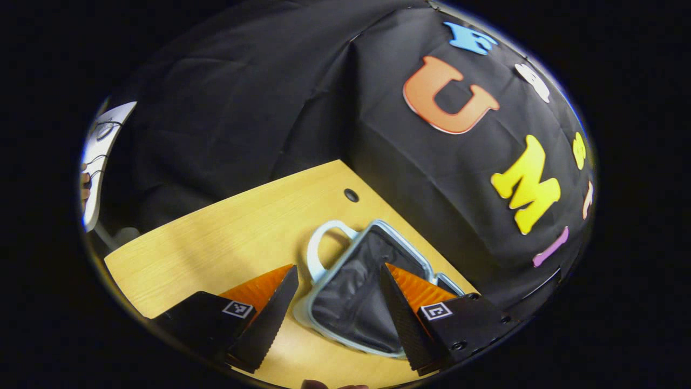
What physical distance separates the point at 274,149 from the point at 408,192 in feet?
1.649

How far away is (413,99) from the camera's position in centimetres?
41.9

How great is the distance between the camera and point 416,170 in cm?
49.9

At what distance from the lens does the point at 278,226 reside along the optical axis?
0.255 metres

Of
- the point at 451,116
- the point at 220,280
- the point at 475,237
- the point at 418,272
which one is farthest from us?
the point at 475,237

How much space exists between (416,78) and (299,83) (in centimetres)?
37.6

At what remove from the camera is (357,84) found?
17.31 inches

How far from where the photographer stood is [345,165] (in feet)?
1.890

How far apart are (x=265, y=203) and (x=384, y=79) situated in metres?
0.531

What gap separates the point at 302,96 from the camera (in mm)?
458

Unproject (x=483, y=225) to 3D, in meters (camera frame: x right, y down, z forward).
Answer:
(0.494, 0.115, 0.451)

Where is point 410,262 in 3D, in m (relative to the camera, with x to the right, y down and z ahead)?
(0.139, 0.159, 0.318)

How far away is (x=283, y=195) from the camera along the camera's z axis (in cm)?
31.0

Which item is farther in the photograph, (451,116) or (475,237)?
(475,237)

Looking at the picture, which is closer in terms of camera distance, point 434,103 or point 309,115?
point 434,103

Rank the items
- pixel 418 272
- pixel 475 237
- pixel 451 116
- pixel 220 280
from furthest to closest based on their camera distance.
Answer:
pixel 475 237 > pixel 451 116 > pixel 418 272 > pixel 220 280

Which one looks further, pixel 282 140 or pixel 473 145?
pixel 282 140

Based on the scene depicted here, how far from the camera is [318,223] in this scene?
319mm

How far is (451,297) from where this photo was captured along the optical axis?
0.074 meters

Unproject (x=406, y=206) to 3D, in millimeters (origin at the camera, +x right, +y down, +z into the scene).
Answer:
(211, 40, 560)

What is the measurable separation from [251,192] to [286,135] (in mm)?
368

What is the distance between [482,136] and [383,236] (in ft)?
1.540

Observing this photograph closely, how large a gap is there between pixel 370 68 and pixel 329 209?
0.518 meters
